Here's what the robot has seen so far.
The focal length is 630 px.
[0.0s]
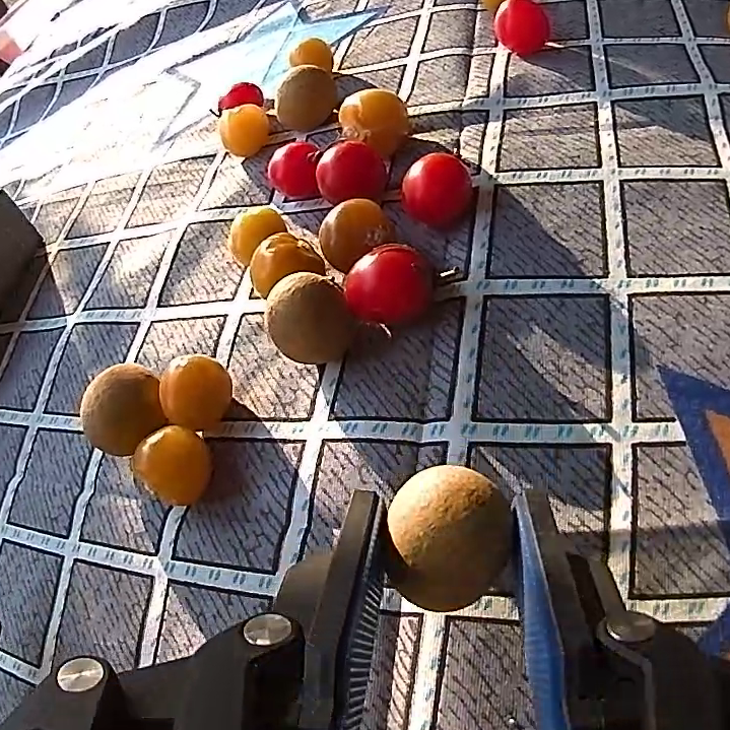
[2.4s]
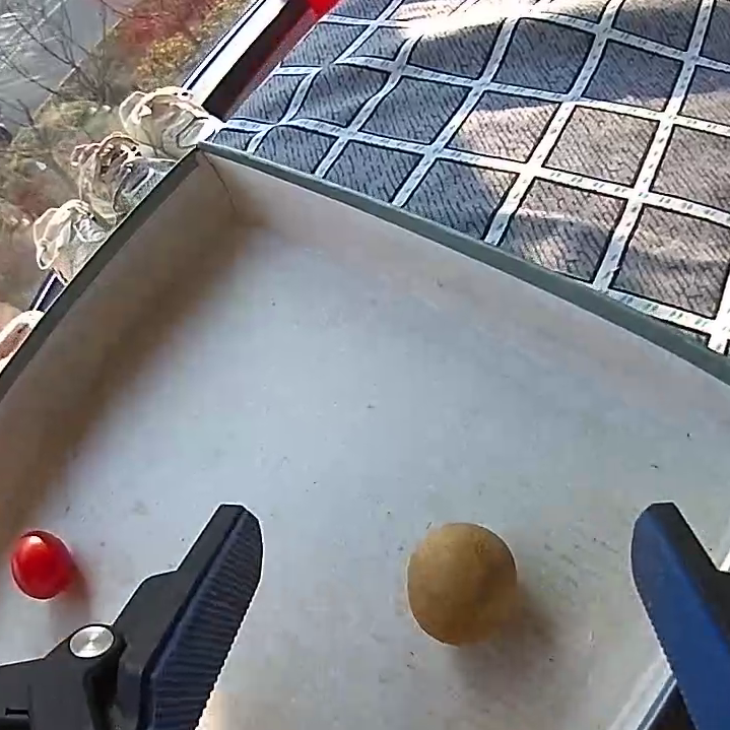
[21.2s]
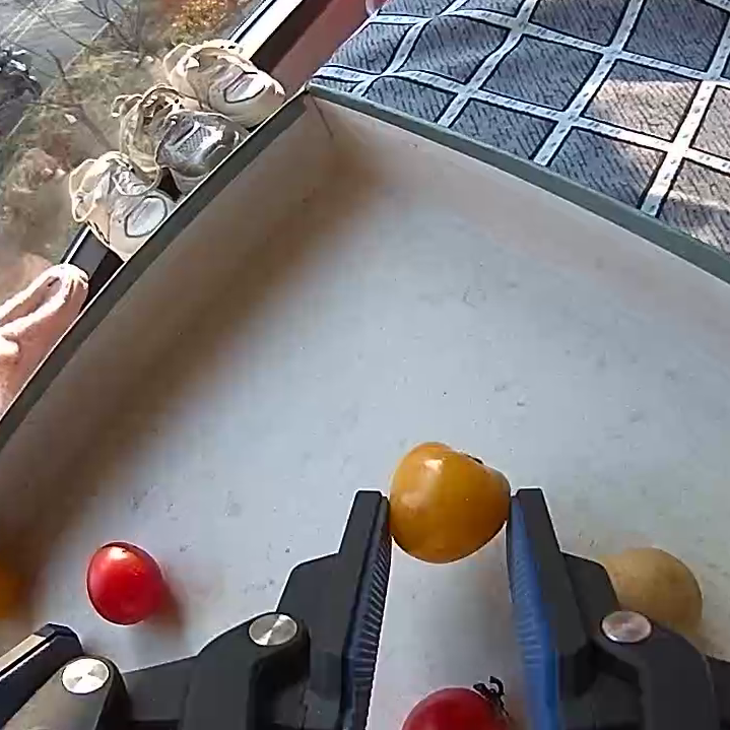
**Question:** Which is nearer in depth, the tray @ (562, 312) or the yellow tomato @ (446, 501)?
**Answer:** I'd say the yellow tomato.

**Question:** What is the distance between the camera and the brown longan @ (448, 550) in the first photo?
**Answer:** 0.106 metres or so.

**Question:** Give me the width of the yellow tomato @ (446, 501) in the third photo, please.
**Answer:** roughly 0.023 metres

